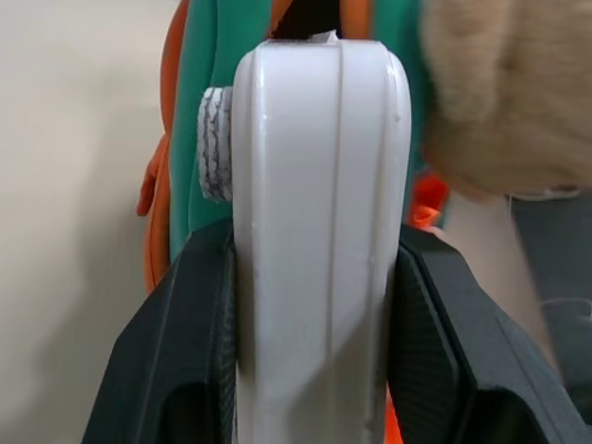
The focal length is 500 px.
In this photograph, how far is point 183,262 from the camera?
0.074 meters

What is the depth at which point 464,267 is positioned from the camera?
75mm

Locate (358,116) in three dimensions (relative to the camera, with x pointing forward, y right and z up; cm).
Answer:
(7.4, 0.9, 1.6)

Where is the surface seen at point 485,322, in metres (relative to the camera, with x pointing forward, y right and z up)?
(0.066, 0.024, -0.013)

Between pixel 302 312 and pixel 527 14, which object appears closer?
pixel 302 312

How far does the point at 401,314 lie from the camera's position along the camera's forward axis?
77 millimetres

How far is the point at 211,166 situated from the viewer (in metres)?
0.086

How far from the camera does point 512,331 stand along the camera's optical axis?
65mm

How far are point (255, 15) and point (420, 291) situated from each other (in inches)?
3.72

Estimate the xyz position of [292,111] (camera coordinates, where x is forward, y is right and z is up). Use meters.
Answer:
(0.074, -0.001, 0.017)

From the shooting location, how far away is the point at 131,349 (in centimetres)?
6.3

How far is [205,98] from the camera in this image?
0.290 ft

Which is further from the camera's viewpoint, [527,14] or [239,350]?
[527,14]

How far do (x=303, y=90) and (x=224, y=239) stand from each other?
26 mm

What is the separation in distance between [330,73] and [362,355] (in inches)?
1.73

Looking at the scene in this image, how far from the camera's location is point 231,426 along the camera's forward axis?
0.243 feet

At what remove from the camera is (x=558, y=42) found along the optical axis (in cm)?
12.9

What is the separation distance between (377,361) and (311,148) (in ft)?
0.116

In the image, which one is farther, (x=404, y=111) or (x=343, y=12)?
(x=343, y=12)
